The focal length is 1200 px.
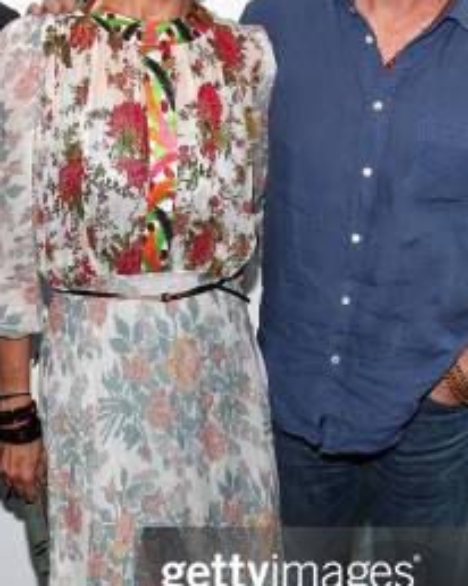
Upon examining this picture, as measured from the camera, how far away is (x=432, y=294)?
6.90 ft

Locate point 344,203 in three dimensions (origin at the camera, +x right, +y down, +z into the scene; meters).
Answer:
(0.19, -0.15, 2.09)

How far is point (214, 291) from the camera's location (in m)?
2.05

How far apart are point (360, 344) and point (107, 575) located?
600 millimetres

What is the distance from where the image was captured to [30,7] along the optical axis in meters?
2.06

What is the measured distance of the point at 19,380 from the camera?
2046mm

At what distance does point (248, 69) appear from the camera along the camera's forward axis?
204 cm

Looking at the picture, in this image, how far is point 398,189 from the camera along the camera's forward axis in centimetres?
205

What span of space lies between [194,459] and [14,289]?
42cm

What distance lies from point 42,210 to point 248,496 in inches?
24.7

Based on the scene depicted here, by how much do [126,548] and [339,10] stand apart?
995 mm

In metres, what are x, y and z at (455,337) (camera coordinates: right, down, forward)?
(0.39, 0.08, 2.14)

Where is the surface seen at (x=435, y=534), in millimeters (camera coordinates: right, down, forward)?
(375, 453, 2257)

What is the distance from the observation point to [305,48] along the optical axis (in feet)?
6.95

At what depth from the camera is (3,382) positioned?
2.05 metres

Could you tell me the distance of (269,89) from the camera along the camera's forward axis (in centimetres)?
210

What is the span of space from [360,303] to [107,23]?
64cm

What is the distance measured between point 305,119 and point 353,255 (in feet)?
0.81
